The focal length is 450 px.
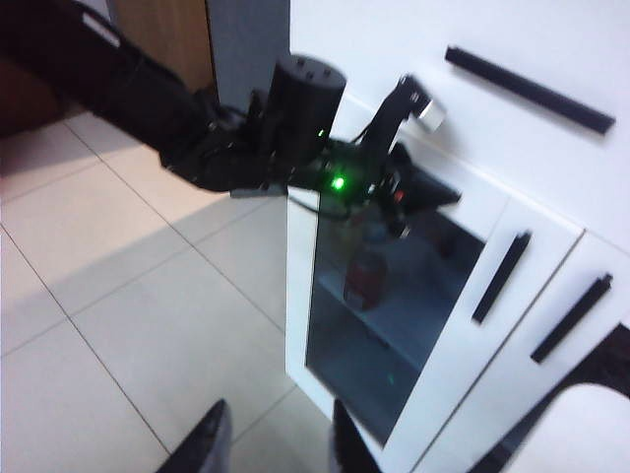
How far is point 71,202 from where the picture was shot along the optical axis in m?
1.67

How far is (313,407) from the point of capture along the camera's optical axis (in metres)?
1.18

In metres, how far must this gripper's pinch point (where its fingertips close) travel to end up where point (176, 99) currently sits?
0.30

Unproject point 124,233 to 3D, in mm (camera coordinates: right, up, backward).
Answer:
(-690, 7, -1580)

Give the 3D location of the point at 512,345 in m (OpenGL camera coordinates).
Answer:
(0.227, -0.130, -0.532)

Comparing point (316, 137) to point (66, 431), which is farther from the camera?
point (66, 431)

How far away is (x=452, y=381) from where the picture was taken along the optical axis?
666 millimetres

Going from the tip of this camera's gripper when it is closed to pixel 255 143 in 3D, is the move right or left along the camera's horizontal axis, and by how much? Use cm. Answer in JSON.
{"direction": "left", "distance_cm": 4.7}

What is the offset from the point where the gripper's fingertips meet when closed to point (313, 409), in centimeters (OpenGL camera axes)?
(-1.0, -41.9, -107.9)

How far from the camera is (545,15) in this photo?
1.110ft

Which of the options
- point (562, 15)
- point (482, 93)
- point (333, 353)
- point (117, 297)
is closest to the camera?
point (562, 15)

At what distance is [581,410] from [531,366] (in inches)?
5.07

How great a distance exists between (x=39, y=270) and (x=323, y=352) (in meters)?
1.01

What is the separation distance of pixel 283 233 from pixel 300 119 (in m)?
1.27

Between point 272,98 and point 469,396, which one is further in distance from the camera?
point 469,396

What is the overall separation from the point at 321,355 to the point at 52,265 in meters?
0.98

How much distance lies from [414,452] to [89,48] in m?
0.86

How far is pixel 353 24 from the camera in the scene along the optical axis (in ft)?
1.57

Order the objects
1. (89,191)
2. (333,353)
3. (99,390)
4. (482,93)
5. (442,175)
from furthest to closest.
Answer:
(89,191) > (99,390) > (333,353) > (442,175) > (482,93)

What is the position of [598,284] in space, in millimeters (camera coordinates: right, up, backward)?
(248, -44, -402)

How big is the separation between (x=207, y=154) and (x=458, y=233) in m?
0.30

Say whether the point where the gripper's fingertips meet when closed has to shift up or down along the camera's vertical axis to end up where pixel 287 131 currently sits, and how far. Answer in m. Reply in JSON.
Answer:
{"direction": "up", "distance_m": 0.125}

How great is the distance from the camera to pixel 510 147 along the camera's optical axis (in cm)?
41.2

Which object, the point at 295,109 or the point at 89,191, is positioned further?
the point at 89,191

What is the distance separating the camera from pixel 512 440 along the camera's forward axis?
625 mm

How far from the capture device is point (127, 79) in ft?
1.04

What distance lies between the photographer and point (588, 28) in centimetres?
32.2
